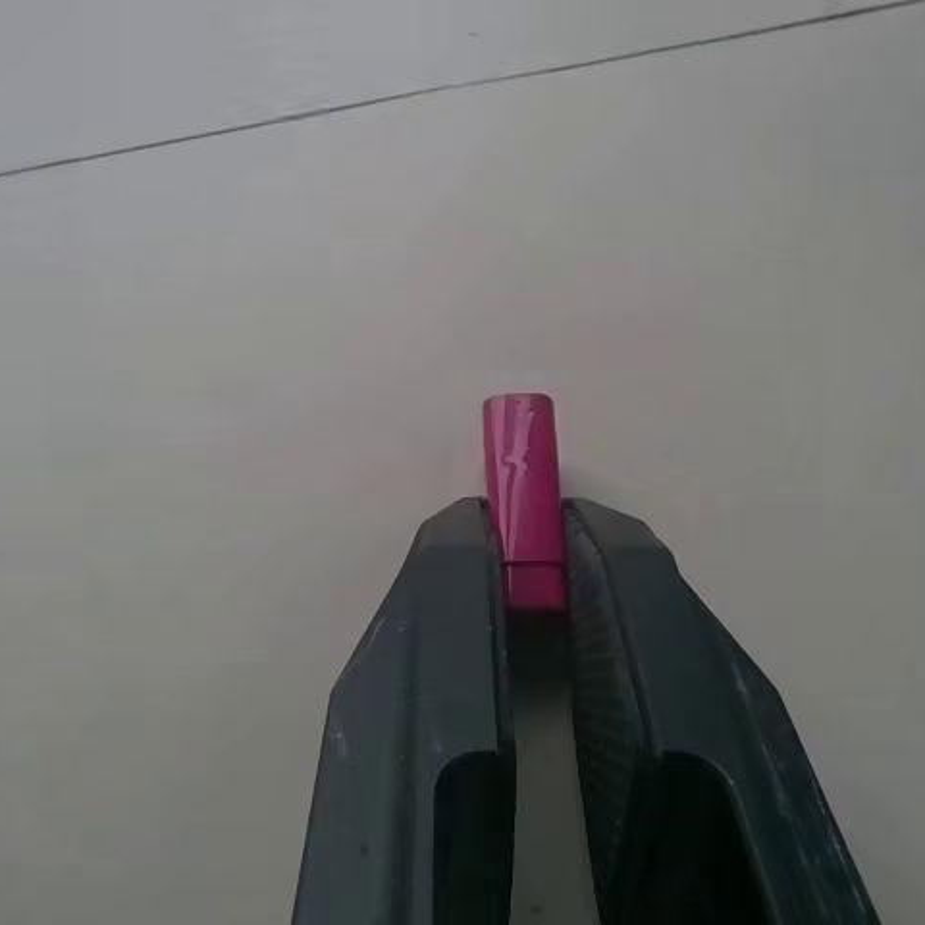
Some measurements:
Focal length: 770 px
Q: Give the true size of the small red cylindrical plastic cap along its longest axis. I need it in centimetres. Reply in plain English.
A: That's around 3 cm.
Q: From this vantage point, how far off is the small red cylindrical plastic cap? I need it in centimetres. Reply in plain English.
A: The small red cylindrical plastic cap sits about 10 cm away.
